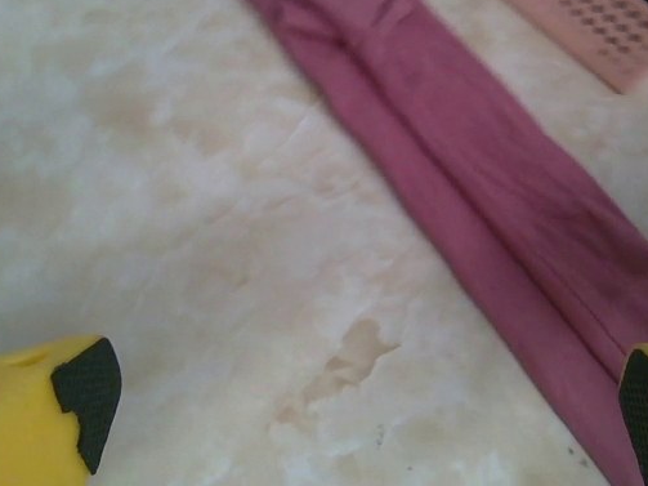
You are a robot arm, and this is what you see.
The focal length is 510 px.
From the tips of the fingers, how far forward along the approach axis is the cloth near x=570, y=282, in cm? 20.0
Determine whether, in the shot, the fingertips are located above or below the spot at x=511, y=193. below
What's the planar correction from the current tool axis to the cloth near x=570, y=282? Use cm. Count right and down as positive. [13.2, 13.3]
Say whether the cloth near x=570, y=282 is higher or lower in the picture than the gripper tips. higher
